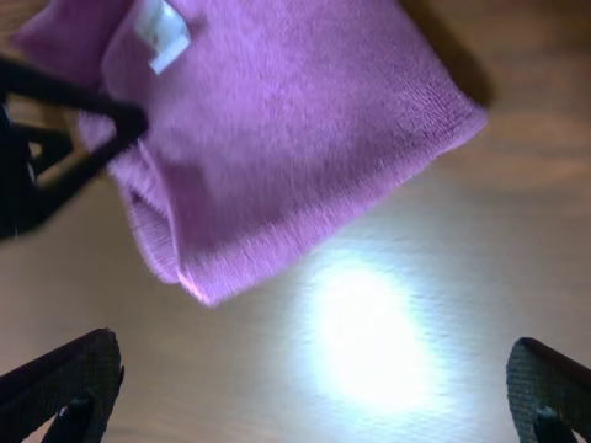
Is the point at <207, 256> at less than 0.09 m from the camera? no
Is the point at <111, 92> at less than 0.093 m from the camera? no
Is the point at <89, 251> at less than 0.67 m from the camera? yes
